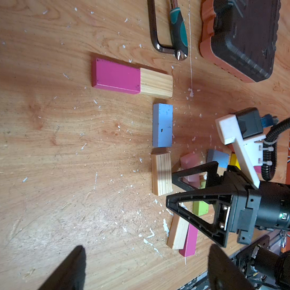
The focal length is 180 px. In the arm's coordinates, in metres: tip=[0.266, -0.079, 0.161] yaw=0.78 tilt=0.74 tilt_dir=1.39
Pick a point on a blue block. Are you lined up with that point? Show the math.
Blue block: pixel (161, 125)
Spot straight below the gripper: (74, 193)
Error right in the picture ≈ 0.122 m
Error up in the picture ≈ 0.078 m
Picture right, in the arm's axes = (cos(yaw), sin(yaw)) = (cos(0.78), sin(0.78)) = (0.711, 0.703)
Picture up, in the arm's axes = (-sin(yaw), cos(yaw)) = (-0.703, 0.711)
Move = error right × picture right + error up × picture up = 0.122 × (0.711, 0.703) + 0.078 × (-0.703, 0.711) = (0.032, 0.141) m
New position = tip + move = (0.266, -0.079) + (0.032, 0.141) = (0.298, 0.062) m
Distance to move = √(0.032² + 0.141²) = 0.145 m
Lined up (within 0.02 m)? 0.145 ≥ 0.02, so no
